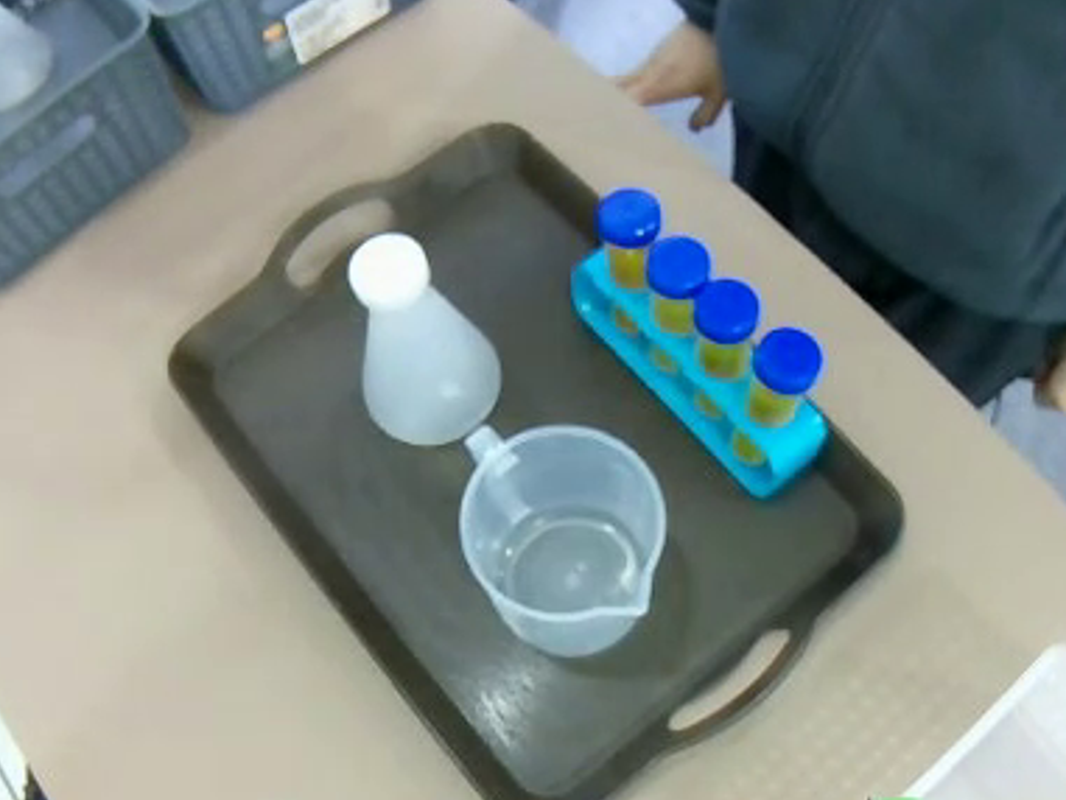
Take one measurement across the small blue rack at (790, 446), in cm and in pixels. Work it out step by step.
Real span ≈ 17.5 cm
Opposite edges: (590, 258), (801, 470)
Apparent span = √((801 - 590)² + (470 - 258)²) = 299 px
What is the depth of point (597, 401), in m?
0.611
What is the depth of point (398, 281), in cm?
48.4
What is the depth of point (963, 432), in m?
0.599
